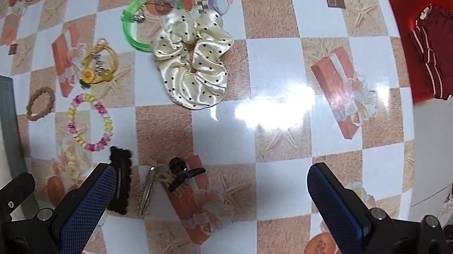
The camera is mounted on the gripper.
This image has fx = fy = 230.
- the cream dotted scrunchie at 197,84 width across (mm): 67
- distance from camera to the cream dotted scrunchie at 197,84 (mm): 224
